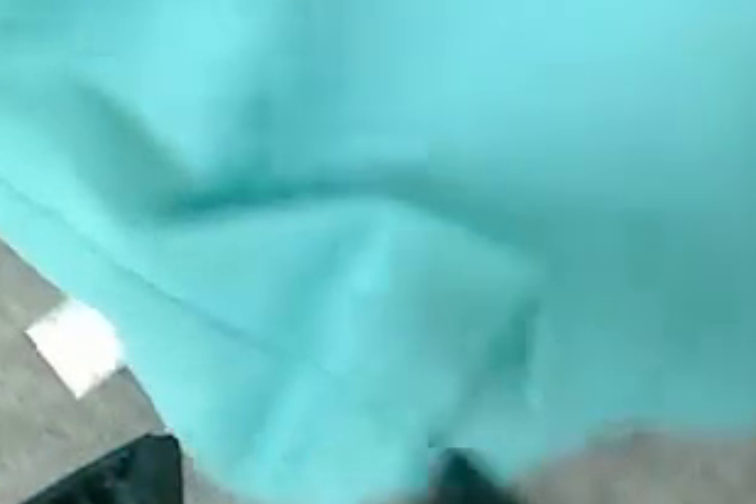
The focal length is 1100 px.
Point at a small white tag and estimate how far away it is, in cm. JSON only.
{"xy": [77, 341], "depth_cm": 22.5}
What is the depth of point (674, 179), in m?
0.21
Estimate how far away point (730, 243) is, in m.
0.22
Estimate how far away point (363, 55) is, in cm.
20.0
